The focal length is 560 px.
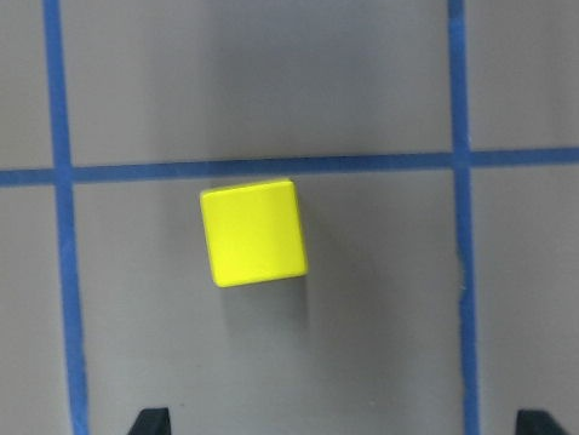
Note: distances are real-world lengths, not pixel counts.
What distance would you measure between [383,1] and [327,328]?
0.649 ft

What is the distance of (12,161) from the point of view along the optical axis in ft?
1.106

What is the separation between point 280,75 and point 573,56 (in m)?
0.174

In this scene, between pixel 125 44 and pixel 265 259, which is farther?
pixel 125 44

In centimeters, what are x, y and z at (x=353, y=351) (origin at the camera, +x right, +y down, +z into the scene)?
(3.9, 8.2, 33.8)

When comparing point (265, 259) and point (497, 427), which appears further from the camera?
point (497, 427)

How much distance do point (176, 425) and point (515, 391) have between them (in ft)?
0.680

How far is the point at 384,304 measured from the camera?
1.108 feet

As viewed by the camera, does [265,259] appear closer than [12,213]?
Yes

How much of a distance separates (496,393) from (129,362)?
223 millimetres

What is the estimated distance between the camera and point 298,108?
338 millimetres

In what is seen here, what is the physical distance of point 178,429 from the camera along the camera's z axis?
0.337 m

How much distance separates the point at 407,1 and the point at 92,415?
31.2cm

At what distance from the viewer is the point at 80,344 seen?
33.7 cm

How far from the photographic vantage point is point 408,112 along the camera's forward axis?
338 millimetres

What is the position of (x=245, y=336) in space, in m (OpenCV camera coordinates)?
(-0.027, 0.072, 0.338)

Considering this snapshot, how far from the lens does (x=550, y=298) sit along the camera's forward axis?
1.108ft

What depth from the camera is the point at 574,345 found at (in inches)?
13.28

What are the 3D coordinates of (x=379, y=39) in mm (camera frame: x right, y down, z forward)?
(53, -105, 339)

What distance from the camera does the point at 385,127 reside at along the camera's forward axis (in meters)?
0.338

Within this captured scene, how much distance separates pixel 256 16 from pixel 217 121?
6.6 cm
